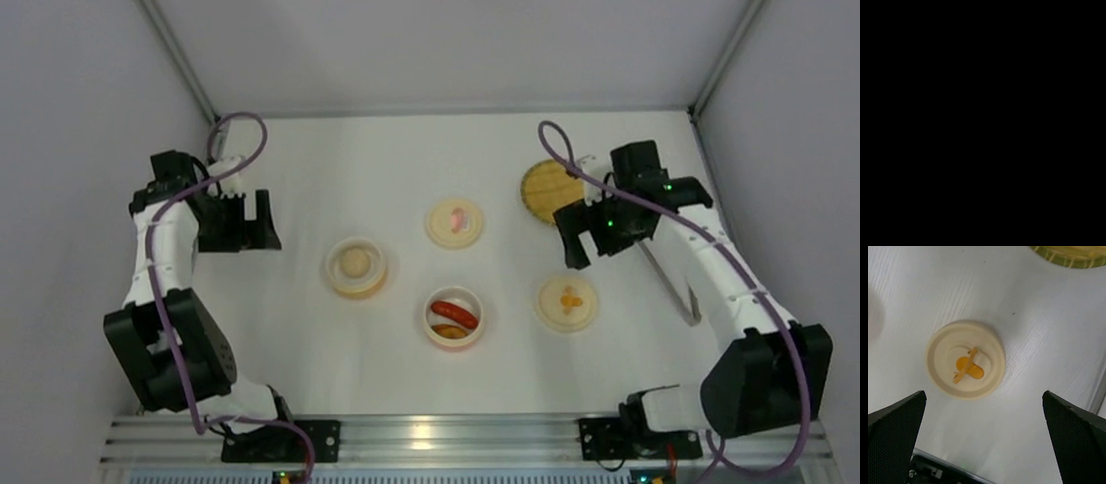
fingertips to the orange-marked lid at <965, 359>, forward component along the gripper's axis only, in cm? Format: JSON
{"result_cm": 9.9}
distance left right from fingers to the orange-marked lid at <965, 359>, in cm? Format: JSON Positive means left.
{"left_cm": 2.6}
